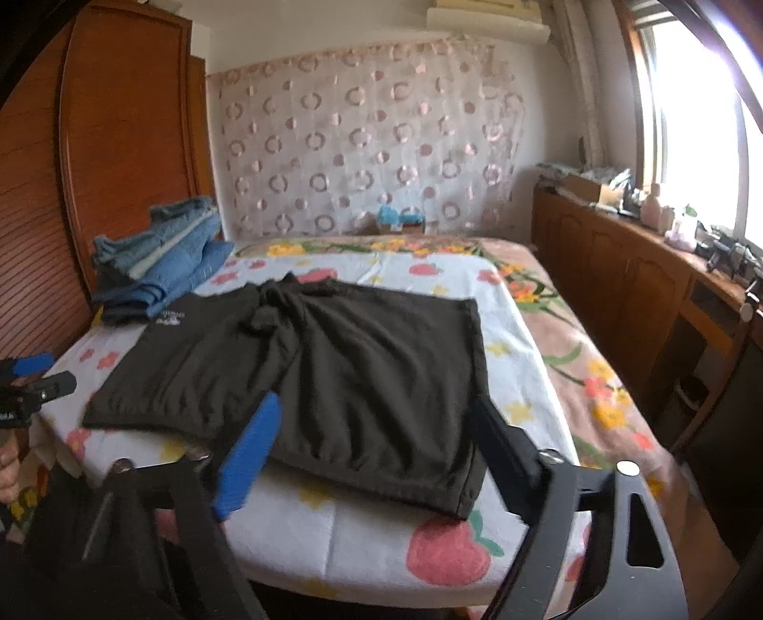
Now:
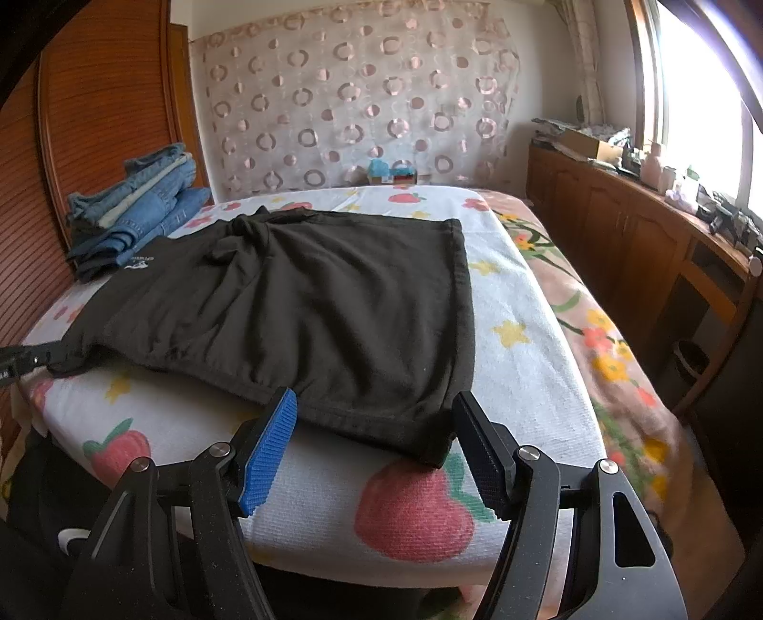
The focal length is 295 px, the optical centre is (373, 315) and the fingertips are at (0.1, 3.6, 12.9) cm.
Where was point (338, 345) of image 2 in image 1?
[383, 429]
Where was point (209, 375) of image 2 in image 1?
[275, 452]
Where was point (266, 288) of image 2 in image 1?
[312, 369]
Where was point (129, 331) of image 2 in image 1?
[178, 398]
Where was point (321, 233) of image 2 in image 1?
[353, 311]
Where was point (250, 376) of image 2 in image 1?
[312, 454]
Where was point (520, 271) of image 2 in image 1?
[528, 352]
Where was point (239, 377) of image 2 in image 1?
[303, 454]
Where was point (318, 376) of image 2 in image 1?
[370, 454]
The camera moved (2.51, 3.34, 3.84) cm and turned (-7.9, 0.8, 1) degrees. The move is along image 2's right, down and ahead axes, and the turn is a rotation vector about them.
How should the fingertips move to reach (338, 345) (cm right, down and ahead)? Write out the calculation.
Match in image 1: (383, 429)
Lens distortion: small
Corrected for the turn = (383, 429) rotated by (7.9, -0.8, -1) degrees = (380, 384)
Parallax in x = 380 − 338 = 42 px
Pixels from centre = 380 − 373 = 7 px
Depth = (focal length × move right − pixels from centre × move ahead) ÷ parallax = (295 × 2.51 − 7 × 3.84) ÷ 42 = (740.45 − 26.88) ÷ 42 = 713.57 ÷ 42 = 17.0 cm
Right of the camera = (x − centre x) × depth ÷ focal length = (338 − 373) × 17.0 ÷ 295 = -2.0 cm
Down from the camera = (y − centre y) × depth ÷ focal length = (345 − 315) × 17.0 ÷ 295 = 1.7 cm
Offset = (right, down, depth) − fingertips = (-2.0, 1.7, 17.0) − (0.1, 3.6, 12.9) = (-2.1, -1.9, 4.1) cm
Between the fingers? no
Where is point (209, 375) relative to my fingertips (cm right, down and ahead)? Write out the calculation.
Match in image 1: (275, 452)
Lens distortion: too large to triangulate
Depth ≈ 14.1 cm
Right of the camera ≈ -9.0 cm
Down from the camera ≈ 3.3 cm
Offset = (right, down, depth) − fingertips = (-9.0, 3.3, 14.1) − (0.1, 3.6, 12.9) = (-9.1, -0.3, 1.2) cm
Between the fingers? no
